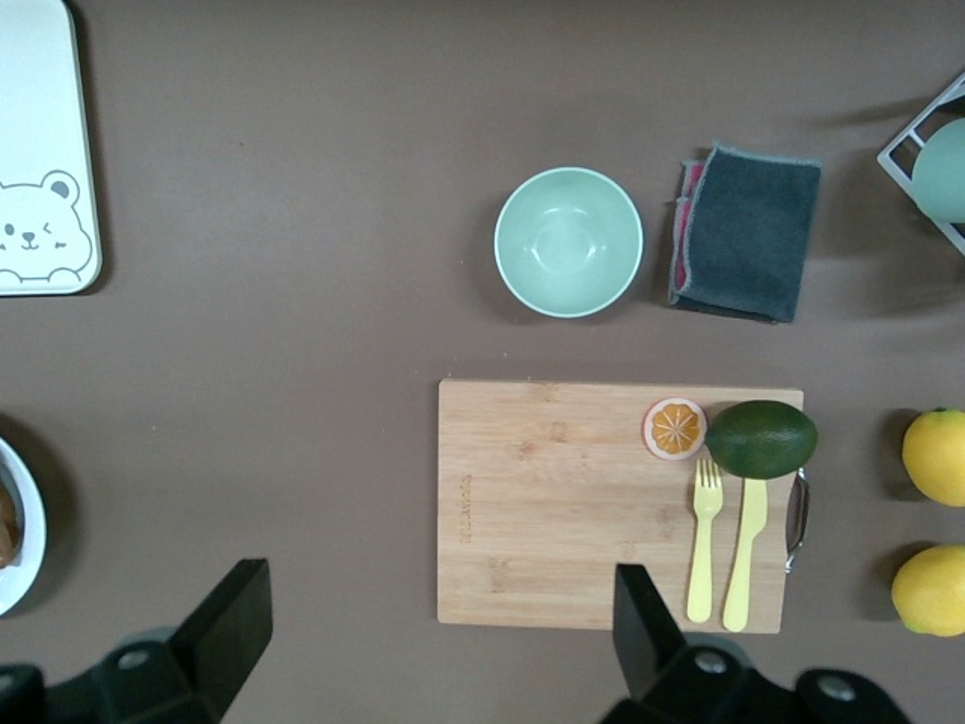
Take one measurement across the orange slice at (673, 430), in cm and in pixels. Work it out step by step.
Real size ~ 5.5 cm
Edges: (673, 398), (673, 459)
Size in the image = 459 - 398 = 61 px
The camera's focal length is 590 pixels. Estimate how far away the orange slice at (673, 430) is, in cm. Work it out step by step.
Distance = focal length * real size / size in the image = 590 * 5.5 / 61 = 53.2 cm
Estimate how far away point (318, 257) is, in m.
0.54
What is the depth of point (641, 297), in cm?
52.8
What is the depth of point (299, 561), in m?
0.57
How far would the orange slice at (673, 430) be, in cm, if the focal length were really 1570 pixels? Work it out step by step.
Distance = focal length * real size / size in the image = 1570 * 5.5 / 61 = 141.6 cm
